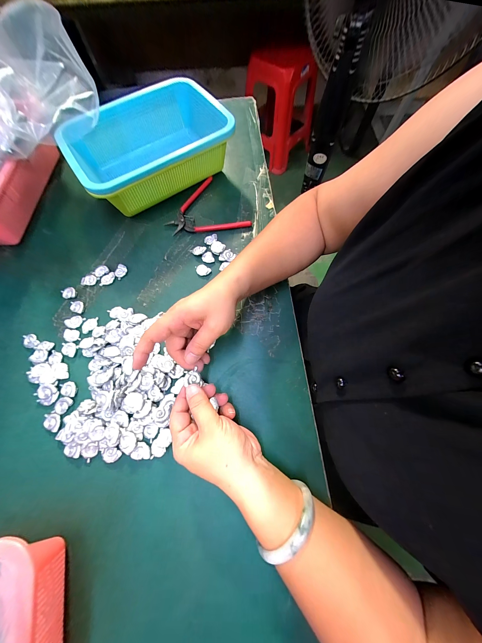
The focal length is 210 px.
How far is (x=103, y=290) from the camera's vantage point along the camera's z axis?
34.4cm

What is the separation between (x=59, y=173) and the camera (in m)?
0.429

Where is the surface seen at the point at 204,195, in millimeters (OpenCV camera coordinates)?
(-70, -242, 409)

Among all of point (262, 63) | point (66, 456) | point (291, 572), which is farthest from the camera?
point (262, 63)

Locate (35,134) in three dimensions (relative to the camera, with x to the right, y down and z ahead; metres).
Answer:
(-0.277, -0.253, 0.287)

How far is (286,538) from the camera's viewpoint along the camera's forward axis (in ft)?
0.580

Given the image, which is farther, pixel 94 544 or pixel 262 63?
pixel 262 63

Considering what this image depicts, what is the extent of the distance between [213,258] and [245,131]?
33.8cm

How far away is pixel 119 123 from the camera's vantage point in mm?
390

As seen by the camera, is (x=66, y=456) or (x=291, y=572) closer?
(x=291, y=572)

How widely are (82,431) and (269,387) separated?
0.791 ft

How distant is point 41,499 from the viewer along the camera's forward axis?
0.251 meters

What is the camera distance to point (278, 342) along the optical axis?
304 mm

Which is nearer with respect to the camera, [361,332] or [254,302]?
[361,332]

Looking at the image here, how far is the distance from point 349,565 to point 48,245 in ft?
1.922

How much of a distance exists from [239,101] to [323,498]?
29.79 inches

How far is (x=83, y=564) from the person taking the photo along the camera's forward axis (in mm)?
232

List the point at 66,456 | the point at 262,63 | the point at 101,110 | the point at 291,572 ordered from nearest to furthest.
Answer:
the point at 291,572 → the point at 66,456 → the point at 101,110 → the point at 262,63

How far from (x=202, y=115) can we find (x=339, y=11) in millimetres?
286

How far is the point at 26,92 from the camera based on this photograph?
0.369 m

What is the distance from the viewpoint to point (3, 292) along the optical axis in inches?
13.81

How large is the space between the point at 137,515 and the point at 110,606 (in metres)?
0.076

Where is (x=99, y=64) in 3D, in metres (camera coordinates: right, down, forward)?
(-0.877, -1.593, 1.320)
